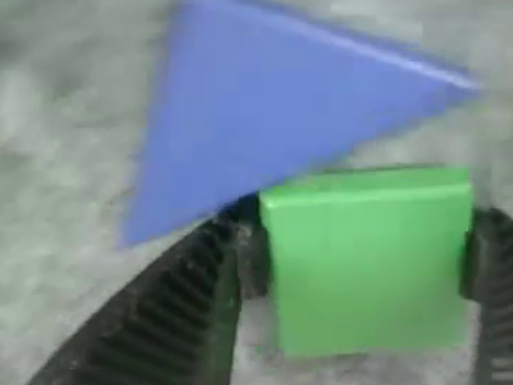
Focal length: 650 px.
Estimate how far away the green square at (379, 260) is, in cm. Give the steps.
True span ≈ 3.3 cm
Edges: (272, 268), (461, 255)
Apparent span = √((461 − 272)² + (268 − 255)²) = 189 px
Distance = focal length × true span / apparent span = 650 × 3.3 / 189 = 11.3 cm
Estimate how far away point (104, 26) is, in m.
0.101
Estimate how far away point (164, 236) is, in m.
0.117
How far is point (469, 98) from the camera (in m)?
0.108
